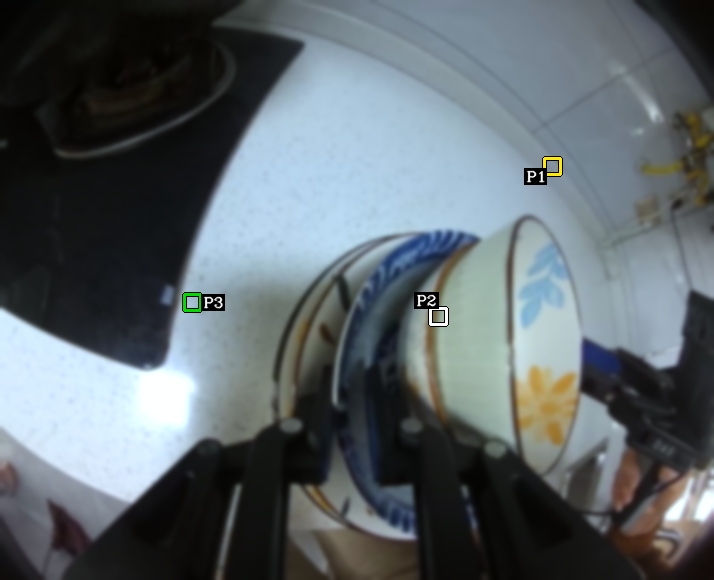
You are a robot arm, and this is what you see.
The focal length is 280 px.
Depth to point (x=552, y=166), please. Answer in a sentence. Its depth is about 15.5 inches.
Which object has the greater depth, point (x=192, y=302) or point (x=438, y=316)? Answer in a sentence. The more distant is point (x=192, y=302).
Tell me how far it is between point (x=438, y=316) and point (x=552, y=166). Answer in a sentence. They're about 21.4 inches apart.
